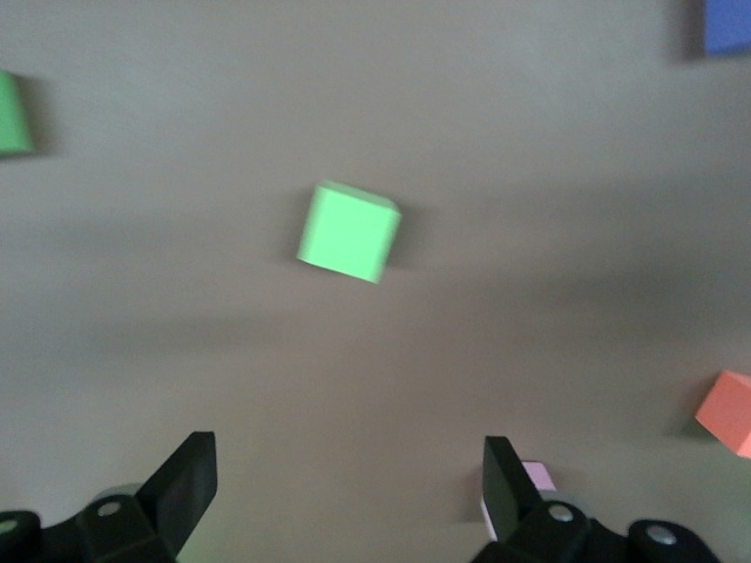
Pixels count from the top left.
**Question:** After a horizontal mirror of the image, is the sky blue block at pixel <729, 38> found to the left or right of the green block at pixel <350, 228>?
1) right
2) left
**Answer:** 2

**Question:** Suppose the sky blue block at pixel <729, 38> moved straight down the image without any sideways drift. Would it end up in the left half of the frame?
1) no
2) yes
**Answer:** 1

